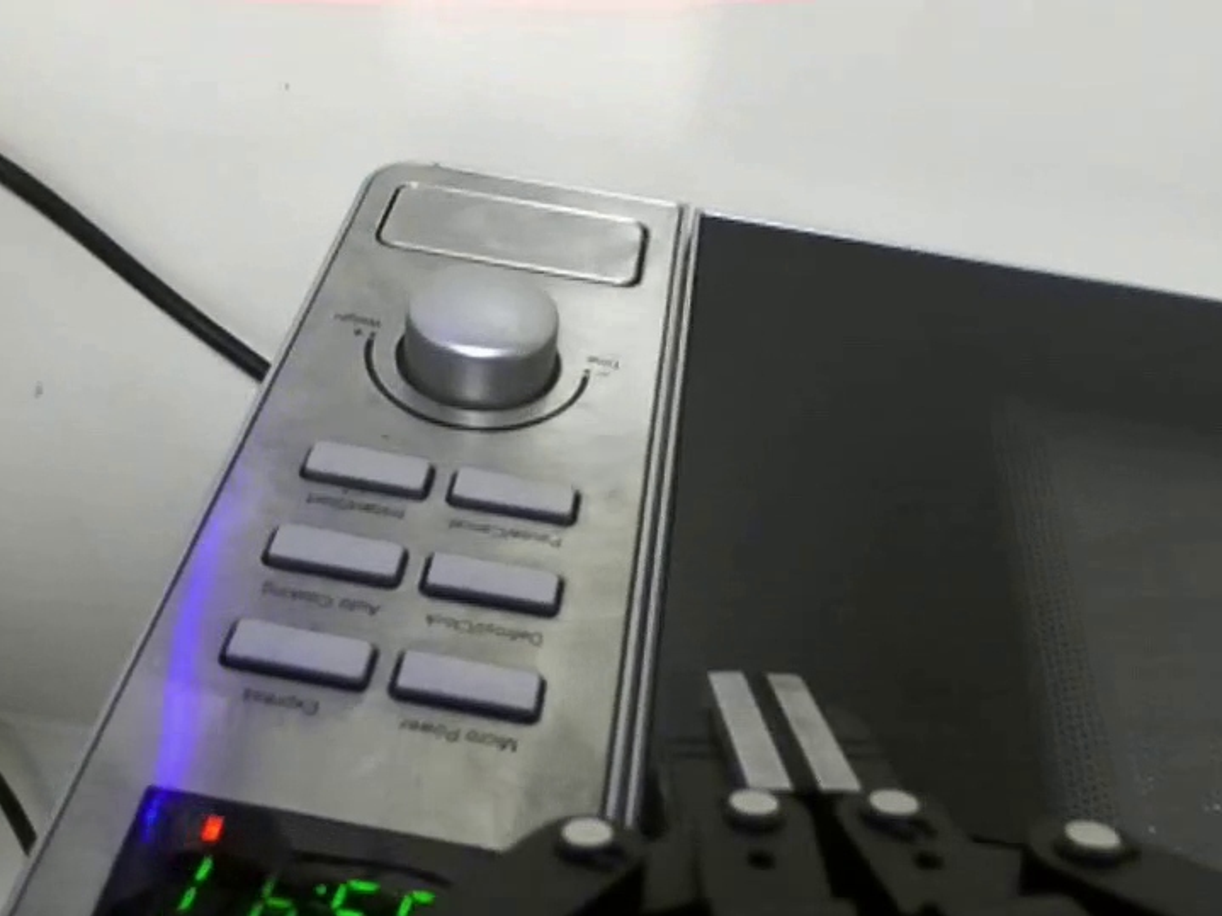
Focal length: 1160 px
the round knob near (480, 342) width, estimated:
3.0cm
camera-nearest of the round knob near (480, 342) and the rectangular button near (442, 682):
the rectangular button
